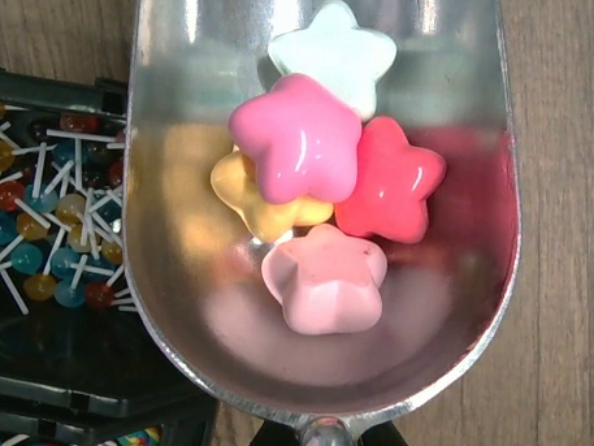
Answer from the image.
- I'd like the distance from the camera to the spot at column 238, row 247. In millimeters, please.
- 99 mm
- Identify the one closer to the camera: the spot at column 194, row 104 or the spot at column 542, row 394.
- the spot at column 194, row 104
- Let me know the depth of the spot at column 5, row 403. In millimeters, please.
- 199 mm
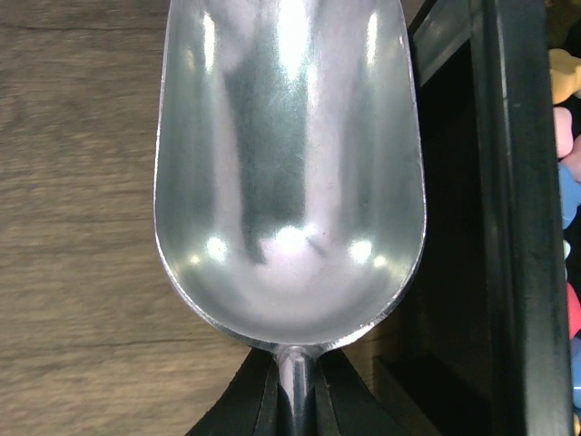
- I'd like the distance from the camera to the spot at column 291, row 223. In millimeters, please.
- 104 mm
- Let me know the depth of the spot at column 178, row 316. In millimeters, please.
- 127 mm
